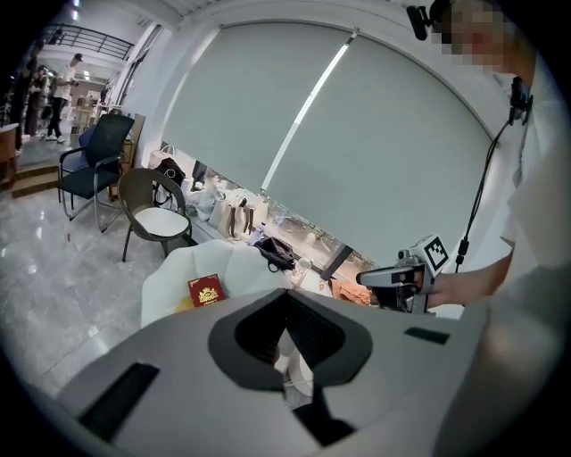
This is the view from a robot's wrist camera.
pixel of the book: (206, 292)
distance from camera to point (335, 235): 98cm.
